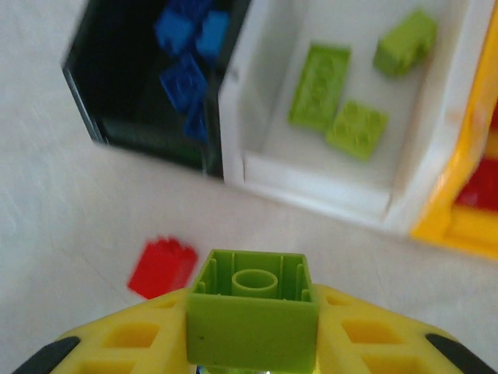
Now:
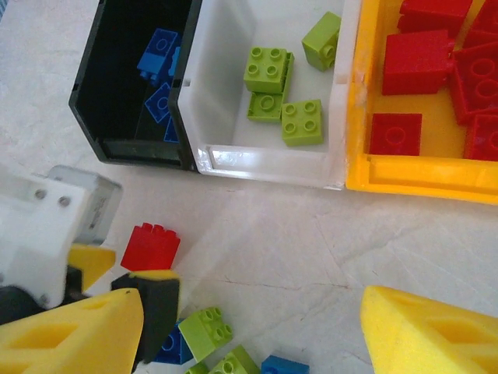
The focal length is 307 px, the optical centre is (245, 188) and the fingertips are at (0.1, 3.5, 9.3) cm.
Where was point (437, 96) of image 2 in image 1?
out of view
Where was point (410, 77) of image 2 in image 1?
out of view
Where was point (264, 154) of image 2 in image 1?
[314, 177]
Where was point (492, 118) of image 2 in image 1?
out of view
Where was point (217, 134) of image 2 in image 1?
[252, 137]
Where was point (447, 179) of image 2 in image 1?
out of view
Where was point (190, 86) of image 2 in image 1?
[239, 82]
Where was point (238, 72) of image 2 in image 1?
[280, 60]
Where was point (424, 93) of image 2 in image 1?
out of view
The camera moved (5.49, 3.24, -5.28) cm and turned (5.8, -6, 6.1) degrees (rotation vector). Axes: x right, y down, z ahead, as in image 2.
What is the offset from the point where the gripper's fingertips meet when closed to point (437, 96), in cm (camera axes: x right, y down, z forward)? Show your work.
In image 1: out of view, so can't triangulate
Depth ≈ 23.1 cm
Right of the camera ≈ 14.7 cm
Down from the camera ≈ -7.0 cm
Offset = (right, down, depth) - fingertips = (14.7, -7.0, 23.1) - (0.1, 3.5, 9.3) = (14.6, -10.5, 13.8) cm
Between the fingers? no
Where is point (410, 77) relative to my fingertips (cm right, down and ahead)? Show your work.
In image 1: out of view, so can't triangulate
Depth ≈ 21.6 cm
Right of the camera ≈ 11.8 cm
Down from the camera ≈ -7.9 cm
Offset = (right, down, depth) - fingertips = (11.8, -7.9, 21.6) - (0.1, 3.5, 9.3) = (11.7, -11.4, 12.3) cm
Between the fingers? no
